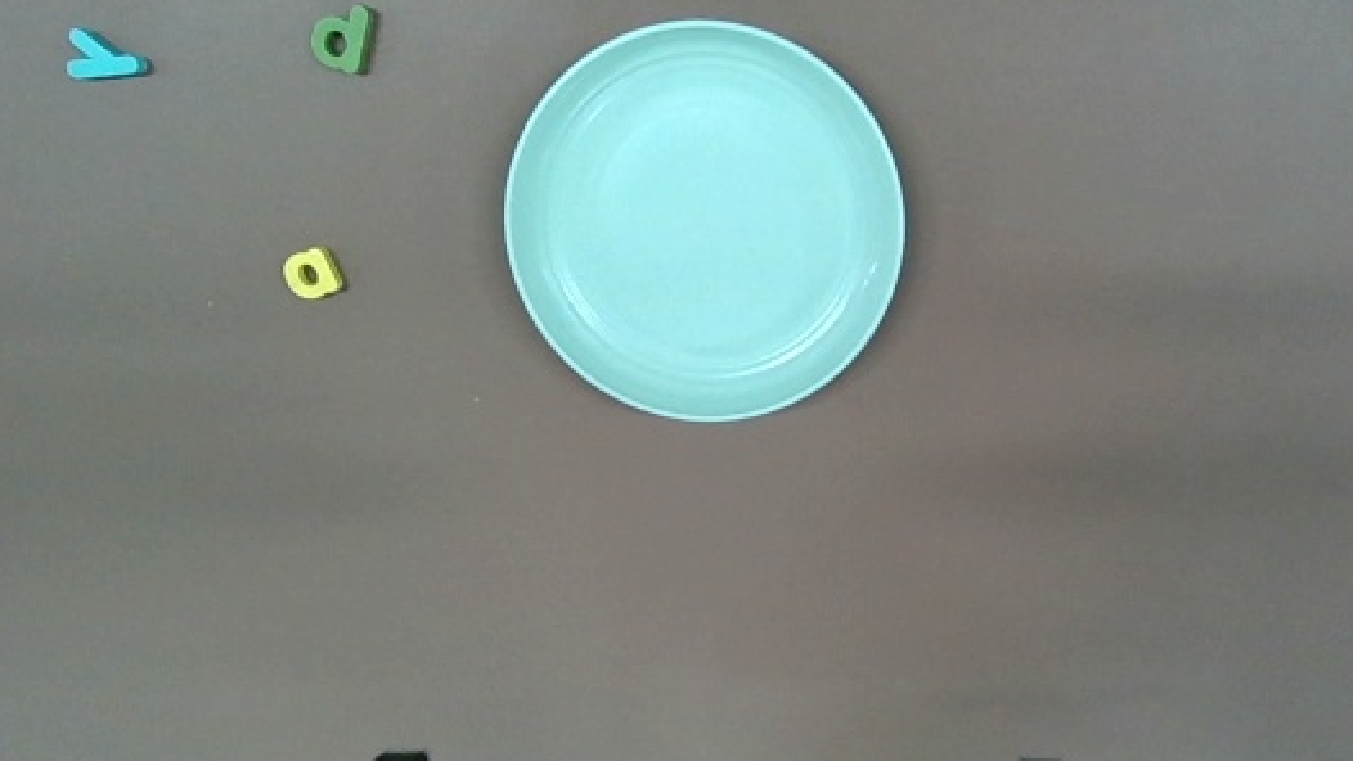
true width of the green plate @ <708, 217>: 198 millimeters
